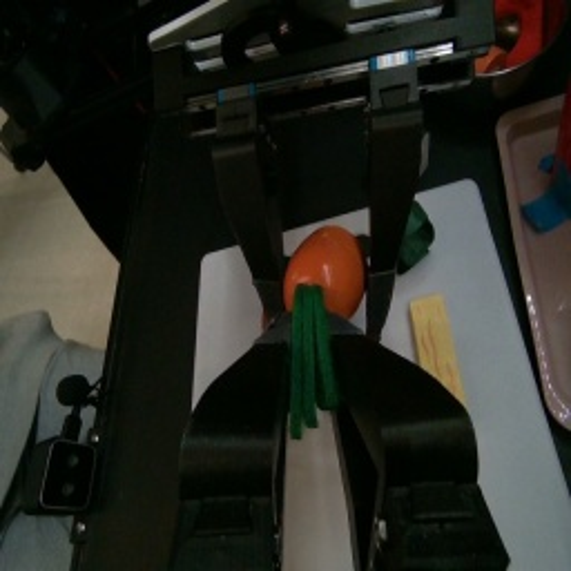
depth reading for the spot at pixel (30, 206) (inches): 64.0
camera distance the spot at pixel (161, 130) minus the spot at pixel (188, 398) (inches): 6.9
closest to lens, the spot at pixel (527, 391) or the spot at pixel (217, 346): spot at pixel (527, 391)
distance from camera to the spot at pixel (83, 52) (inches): 23.7
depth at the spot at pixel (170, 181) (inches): 17.5
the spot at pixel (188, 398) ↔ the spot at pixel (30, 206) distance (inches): 69.0
